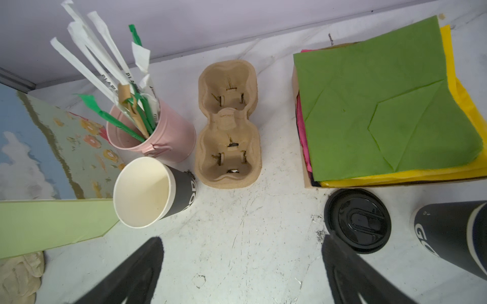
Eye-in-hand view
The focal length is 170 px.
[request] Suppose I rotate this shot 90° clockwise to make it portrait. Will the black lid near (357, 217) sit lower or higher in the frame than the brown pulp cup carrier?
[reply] Lower
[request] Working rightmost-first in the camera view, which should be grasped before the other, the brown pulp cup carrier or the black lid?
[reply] The black lid
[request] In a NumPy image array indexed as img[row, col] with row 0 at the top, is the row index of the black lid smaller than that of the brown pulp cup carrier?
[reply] No
